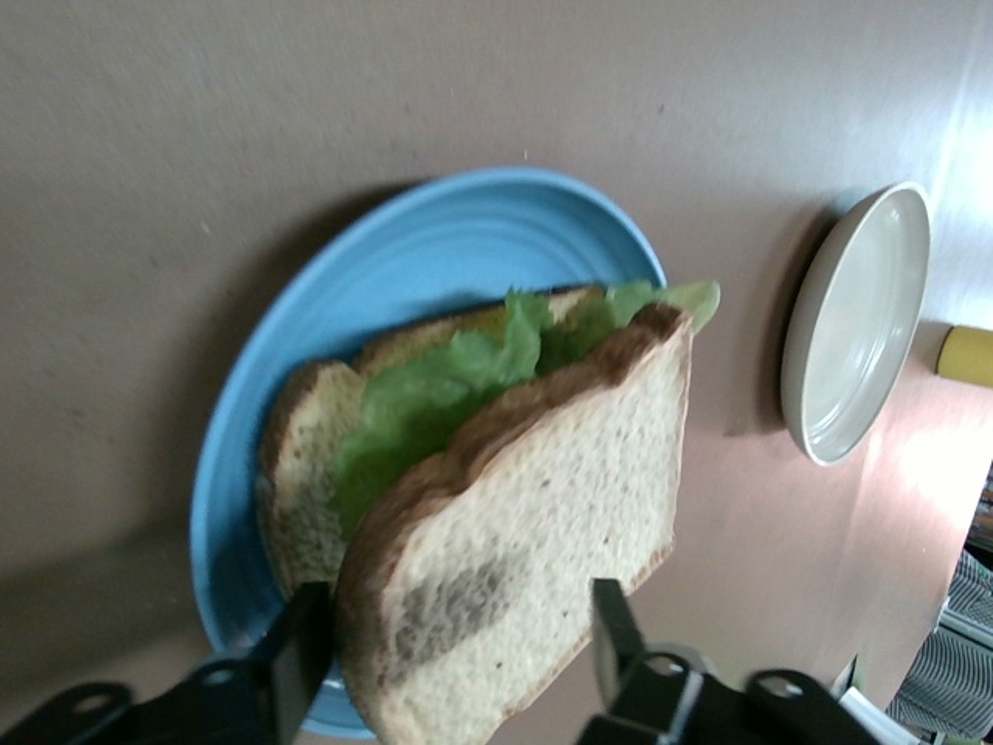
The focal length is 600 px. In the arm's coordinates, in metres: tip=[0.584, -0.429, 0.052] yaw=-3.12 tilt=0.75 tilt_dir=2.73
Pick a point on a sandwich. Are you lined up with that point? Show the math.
Sandwich: at (456, 477)
Going straight down, the gripper lands at: (463, 606)
Gap right in the picture ≈ 0.003 m
Gap up in the picture ≈ 0.039 m
Picture right, in the arm's axes = (cos(yaw), sin(yaw)) = (cos(-3.12), sin(-3.12)) = (-1.000, -0.022)
Picture up, in the arm's axes = (-sin(yaw), cos(yaw)) = (0.022, -1.000)
Move = gap right × picture right + gap up × picture up = 0.003 × (-1.000, -0.022) + 0.039 × (0.022, -1.000) = (-0.002, -0.039) m
New position = tip + move = (0.584, -0.429) + (-0.002, -0.039) = (0.582, -0.468) m
Distance to move = √((-0.002)² + (-0.039)²) = 0.039 m
Lined up (within 0.02 m)? 0.039 ≥ 0.02, so no
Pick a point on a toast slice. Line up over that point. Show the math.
Toast slice: at (474, 559)
Going straight down, the gripper lands at: (463, 606)
Gap right in the picture ≈ 0.002 m
Gap up in the picture ≈ 0.016 m
Picture right, in the arm's axes = (cos(yaw), sin(yaw)) = (cos(-3.12), sin(-3.12)) = (-1.000, -0.022)
Picture up, in the arm's axes = (-sin(yaw), cos(yaw)) = (0.022, -1.000)
Move = gap right × picture right + gap up × picture up = 0.002 × (-1.000, -0.022) + 0.016 × (0.022, -1.000) = (-0.002, -0.016) m
New position = tip + move = (0.584, -0.429) + (-0.002, -0.016) = (0.582, -0.445) m
Distance to move = √((-0.002)² + (-0.016)²) = 0.016 m
Lined up before moving (within 0.02 m)? 0.016 < 0.02, so yes
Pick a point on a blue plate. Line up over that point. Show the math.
Blue plate: at (463, 239)
Going straight down, the gripper lands at: (463, 606)
Gap right in the picture ≈ 0.045 m
Gap up in the picture ≈ 0.088 m
Picture right, in the arm's axes = (cos(yaw), sin(yaw)) = (cos(-3.12), sin(-3.12)) = (-1.000, -0.022)
Picture up, in the arm's axes = (-sin(yaw), cos(yaw)) = (0.022, -1.000)
Move = gap right × picture right + gap up × picture up = 0.045 × (-1.000, -0.022) + 0.088 × (0.022, -1.000) = (-0.043, -0.089) m
New position = tip + move = (0.584, -0.429) + (-0.043, -0.089) = (0.541, -0.518) m
Distance to move = √((-0.043)² + (-0.089)²) = 0.099 m
Lined up before moving (within 0.02 m)? 0.099 ≥ 0.02, so no
